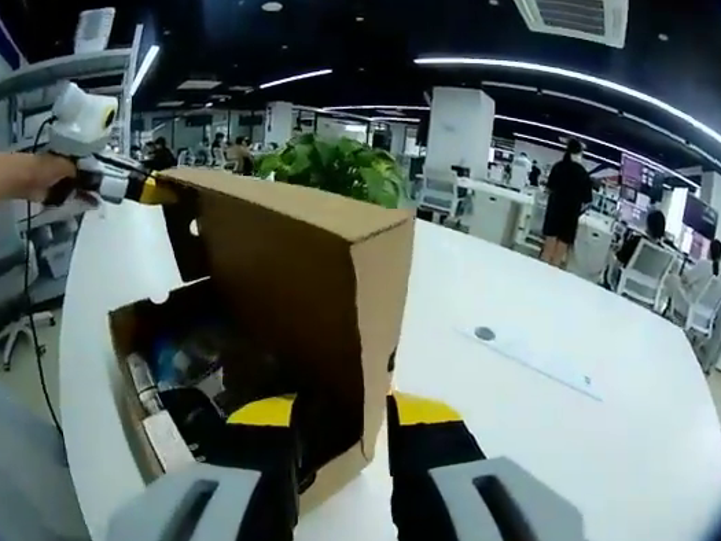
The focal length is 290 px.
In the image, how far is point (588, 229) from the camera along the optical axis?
83.76 inches

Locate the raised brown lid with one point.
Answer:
[280, 289]

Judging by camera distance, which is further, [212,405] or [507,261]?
[507,261]

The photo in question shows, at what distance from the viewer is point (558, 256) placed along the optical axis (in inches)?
89.08

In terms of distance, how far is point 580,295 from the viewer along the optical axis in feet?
2.113

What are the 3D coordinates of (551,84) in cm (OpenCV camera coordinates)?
(322.1, -304.3, 325.7)

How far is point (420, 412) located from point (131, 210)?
1430mm

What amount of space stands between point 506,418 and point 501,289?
39.9 centimetres

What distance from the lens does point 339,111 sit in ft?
18.369

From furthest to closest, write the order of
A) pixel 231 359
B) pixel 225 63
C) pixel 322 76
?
pixel 322 76 > pixel 225 63 > pixel 231 359

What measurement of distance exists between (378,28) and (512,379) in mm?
4286

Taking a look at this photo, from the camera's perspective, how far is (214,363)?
0.262 meters

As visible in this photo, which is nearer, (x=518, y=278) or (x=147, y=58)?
(x=518, y=278)

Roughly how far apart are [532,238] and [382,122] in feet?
14.202

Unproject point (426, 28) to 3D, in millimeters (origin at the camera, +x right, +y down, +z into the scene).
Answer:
(916, -3129, 2700)

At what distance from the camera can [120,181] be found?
0.696 ft

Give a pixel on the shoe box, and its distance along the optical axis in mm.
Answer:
(143,405), 212 mm

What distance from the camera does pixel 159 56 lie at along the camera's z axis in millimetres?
3027

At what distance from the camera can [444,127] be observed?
16.493 feet
